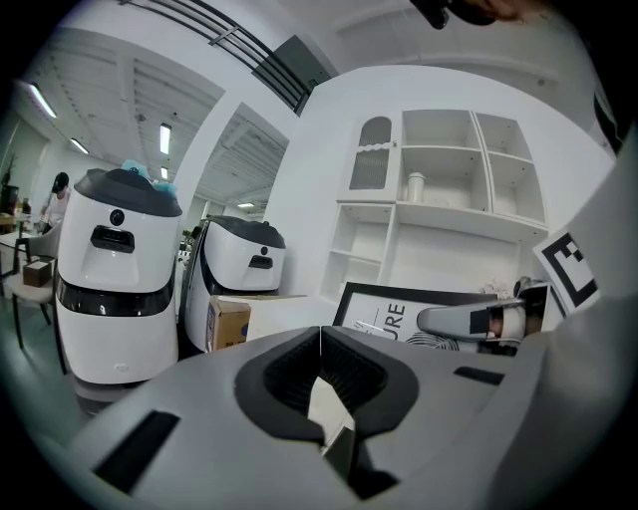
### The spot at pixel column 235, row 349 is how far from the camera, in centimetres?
7.2 cm

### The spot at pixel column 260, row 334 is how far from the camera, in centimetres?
40.9 cm

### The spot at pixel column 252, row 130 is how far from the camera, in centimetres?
179.5 cm

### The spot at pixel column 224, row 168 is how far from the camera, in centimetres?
306.4 cm

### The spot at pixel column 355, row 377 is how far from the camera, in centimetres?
7.0 cm

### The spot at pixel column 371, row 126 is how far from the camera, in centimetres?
69.3 cm

